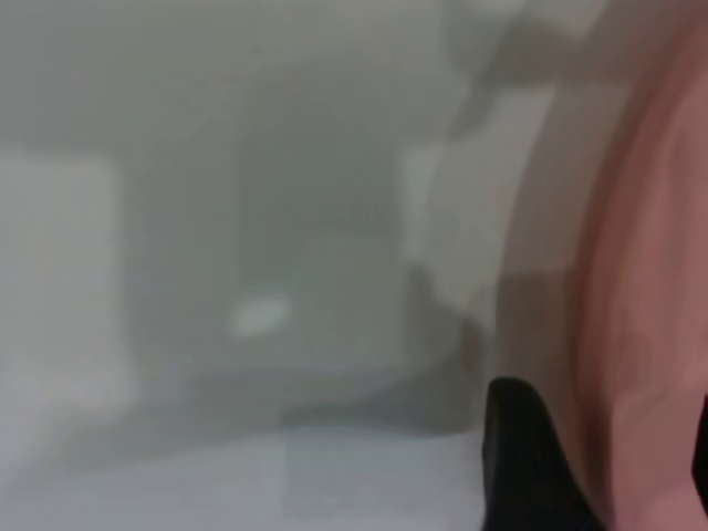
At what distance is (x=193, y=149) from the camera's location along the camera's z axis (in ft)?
0.375

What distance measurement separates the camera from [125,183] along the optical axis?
4.47 inches

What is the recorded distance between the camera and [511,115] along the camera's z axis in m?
0.130

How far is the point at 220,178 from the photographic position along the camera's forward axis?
0.380 feet

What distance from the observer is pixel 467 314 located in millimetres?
137

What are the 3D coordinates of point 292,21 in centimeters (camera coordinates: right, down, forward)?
(-1.2, -4.2, 11.5)

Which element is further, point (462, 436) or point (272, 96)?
point (462, 436)

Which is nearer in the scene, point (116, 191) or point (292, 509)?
point (116, 191)

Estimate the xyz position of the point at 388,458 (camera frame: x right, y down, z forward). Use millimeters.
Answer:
(6, 38, 139)

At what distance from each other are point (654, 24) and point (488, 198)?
0.153ft

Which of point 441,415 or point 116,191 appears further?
point 441,415

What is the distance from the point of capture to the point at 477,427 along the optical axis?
0.143m

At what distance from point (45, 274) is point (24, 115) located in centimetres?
2.6

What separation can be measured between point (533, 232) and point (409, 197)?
1.11 inches

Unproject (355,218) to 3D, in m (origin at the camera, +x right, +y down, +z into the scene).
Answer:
(-0.001, -0.010, 0.123)

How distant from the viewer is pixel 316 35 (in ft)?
0.381

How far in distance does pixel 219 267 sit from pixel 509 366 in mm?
64

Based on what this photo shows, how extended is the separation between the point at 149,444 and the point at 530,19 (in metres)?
0.105

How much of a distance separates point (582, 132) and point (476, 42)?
28mm

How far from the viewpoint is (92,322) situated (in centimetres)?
11.7

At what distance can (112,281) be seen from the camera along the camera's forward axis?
117 mm
